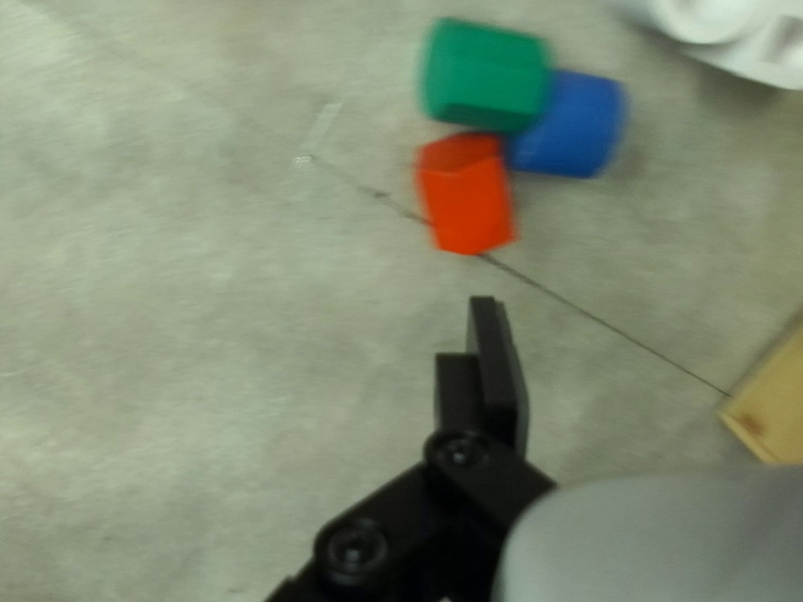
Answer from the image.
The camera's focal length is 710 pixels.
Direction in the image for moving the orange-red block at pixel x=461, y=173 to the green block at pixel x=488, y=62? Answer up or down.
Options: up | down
up
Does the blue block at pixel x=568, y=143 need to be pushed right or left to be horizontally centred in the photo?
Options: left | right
left
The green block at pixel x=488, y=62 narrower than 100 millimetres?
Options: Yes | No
Yes
